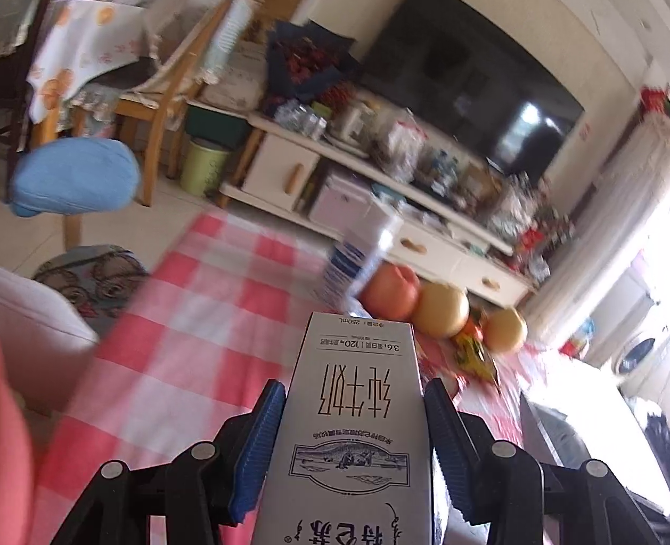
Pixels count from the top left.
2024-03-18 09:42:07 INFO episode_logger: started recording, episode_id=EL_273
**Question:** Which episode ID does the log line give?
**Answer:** EL_273

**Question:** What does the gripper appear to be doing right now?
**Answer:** It appears to be holding a carton upside down above a table.

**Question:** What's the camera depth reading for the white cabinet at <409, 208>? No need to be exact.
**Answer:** around 1.5 meters

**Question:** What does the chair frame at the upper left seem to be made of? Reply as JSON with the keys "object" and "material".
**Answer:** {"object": "chair frame", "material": "wood"}

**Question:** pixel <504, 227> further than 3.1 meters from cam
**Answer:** nope

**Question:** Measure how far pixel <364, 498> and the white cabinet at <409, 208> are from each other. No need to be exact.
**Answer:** around 1.5 meters

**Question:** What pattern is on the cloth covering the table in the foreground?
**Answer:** It has a pink and white checked pattern.

